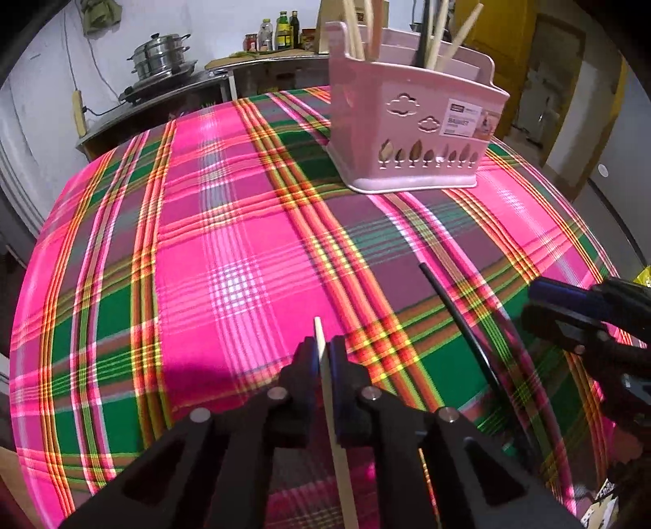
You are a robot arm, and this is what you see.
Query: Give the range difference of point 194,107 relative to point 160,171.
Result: 54.8 cm.
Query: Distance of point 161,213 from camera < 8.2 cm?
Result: No.
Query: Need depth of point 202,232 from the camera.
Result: 17.2 cm.
